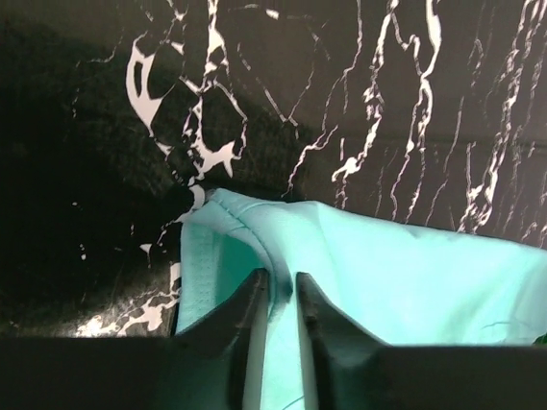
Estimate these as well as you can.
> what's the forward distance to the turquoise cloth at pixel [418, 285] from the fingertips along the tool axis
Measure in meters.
0.073 m
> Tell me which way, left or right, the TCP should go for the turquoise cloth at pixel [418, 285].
right
